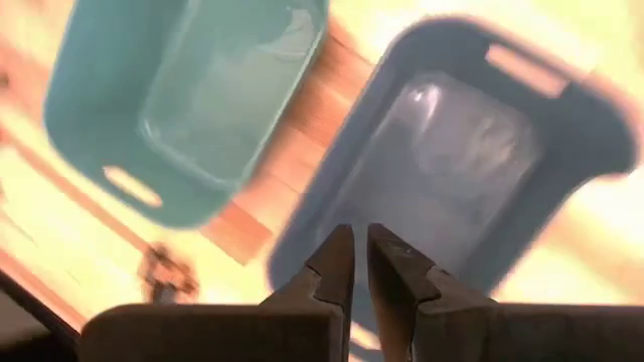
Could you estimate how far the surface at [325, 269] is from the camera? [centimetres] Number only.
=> 7.3
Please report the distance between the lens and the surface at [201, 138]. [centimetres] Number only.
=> 29.1
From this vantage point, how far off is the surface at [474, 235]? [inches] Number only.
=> 10.4
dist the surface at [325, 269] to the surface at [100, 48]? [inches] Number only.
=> 10.8
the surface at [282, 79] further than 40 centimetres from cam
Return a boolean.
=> false
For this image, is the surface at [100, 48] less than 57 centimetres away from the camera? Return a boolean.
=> true
